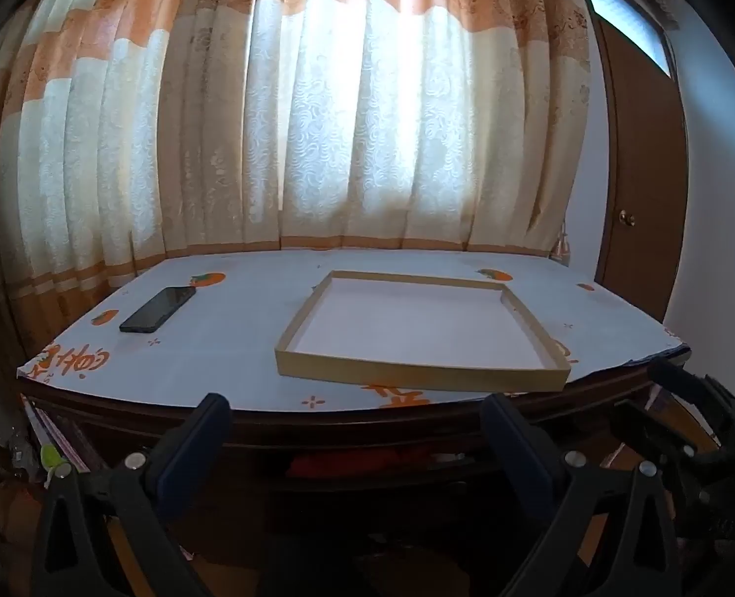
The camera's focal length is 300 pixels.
[request] How far from the camera would you say the surface at (314, 70) is?
[reply] 54.5cm
[request] Distance from camera: which is greater, the surface at (275, 433) or the surface at (205, 450)?
[reply] the surface at (275, 433)
[request] how far the surface at (275, 433) from the surface at (160, 481)
[reply] 19.5cm
[request] Quick one: depth of the surface at (350, 300)?
[reply] 45.4cm
